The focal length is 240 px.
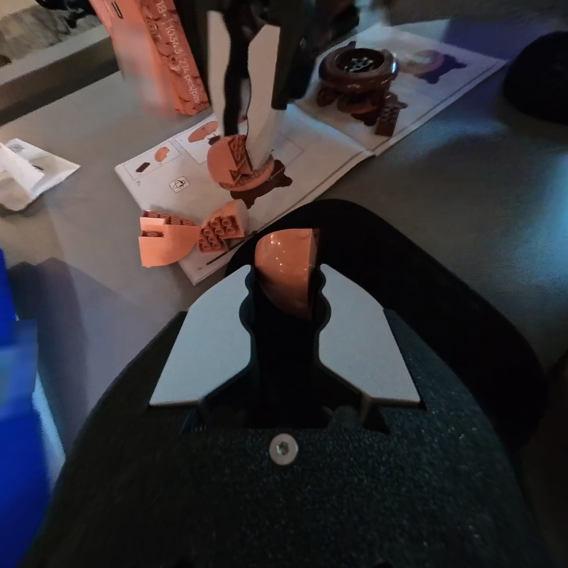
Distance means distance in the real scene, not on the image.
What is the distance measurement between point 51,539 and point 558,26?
533 millimetres

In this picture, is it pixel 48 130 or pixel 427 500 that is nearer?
pixel 427 500

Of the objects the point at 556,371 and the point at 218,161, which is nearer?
the point at 556,371

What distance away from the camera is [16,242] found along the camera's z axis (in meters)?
0.220

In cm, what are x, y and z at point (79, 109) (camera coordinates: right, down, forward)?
(-26.6, -22.8, 31.0)

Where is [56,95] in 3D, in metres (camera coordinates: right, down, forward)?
(-0.319, -0.265, 0.334)

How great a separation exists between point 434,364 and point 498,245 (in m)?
0.150

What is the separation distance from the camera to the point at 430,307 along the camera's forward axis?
5.48 inches

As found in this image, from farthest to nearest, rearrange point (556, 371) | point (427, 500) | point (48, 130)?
point (48, 130) > point (556, 371) > point (427, 500)

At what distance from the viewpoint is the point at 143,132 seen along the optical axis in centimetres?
27.3

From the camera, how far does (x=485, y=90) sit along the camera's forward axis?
237mm

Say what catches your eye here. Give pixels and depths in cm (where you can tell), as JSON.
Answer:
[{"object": "orange box", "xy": [166, 55]}, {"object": "smooth tan curved brick", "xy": [283, 264], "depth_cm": 12.1}, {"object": "white bag", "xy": [27, 172], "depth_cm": 21.9}, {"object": "dark brown ring-shaped build", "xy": [358, 70]}, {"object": "assembly", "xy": [230, 163], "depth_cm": 19.8}]

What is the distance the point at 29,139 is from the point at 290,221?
0.358 metres

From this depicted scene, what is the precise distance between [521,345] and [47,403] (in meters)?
0.285

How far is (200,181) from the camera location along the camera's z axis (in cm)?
22.8

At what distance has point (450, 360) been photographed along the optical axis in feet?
0.414

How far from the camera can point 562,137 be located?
0.200 m

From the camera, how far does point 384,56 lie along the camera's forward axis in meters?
0.233
